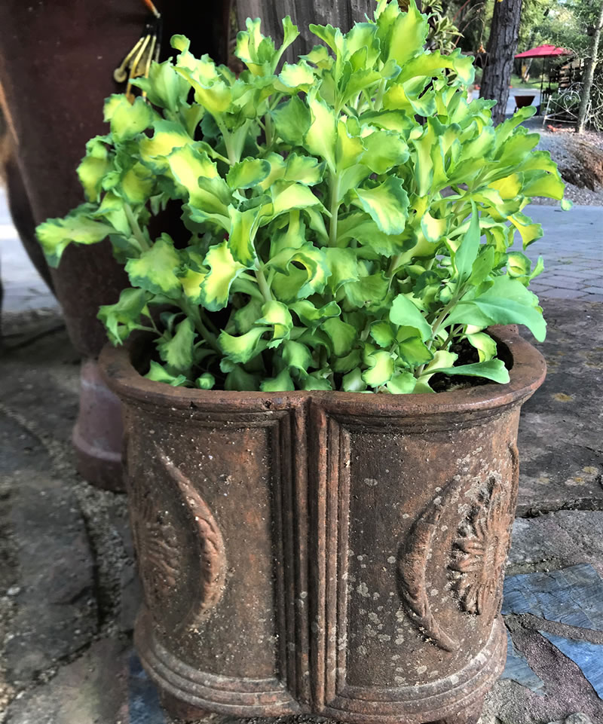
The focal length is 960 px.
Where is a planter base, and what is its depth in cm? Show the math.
Position in the image: (99, 432)
Edge pixels: (91, 359), (105, 489)
Size in the image = sqrt((105 - 91)**2 + (489 - 359)**2) = 131 px
True size ~ 17.4 cm
Depth = focal length * true size / size in the image = 960 * 17.4 / 131 = 127.5 cm
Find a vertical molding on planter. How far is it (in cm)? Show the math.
Position in the image: (291, 547)
Edge pixels: (289, 409), (295, 698)
Size in the image = sqrt((295 - 289)**2 + (698 - 409)**2) = 289 px
True size ~ 23.8 cm
Depth = focal length * true size / size in the image = 960 * 23.8 / 289 = 79.1 cm
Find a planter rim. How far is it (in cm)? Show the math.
Position in the image: (340, 401)
Edge pixels: (114, 392), (539, 386)
Size in the image = sqrt((539 - 114)**2 + (392 - 386)**2) = 425 px
True size ~ 33.1 cm
Depth = focal length * true size / size in the image = 960 * 33.1 / 425 = 74.8 cm
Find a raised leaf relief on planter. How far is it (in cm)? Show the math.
Position in the image: (417, 572)
Edge pixels: (423, 636), (426, 506)
Size in the image = sqrt((426 - 423)**2 + (636 - 506)**2) = 130 px
True size ~ 10.5 cm
Depth = focal length * true size / size in the image = 960 * 10.5 / 130 = 77.5 cm
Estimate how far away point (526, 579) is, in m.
1.036
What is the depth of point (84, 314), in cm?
122.1
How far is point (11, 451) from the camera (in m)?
1.440
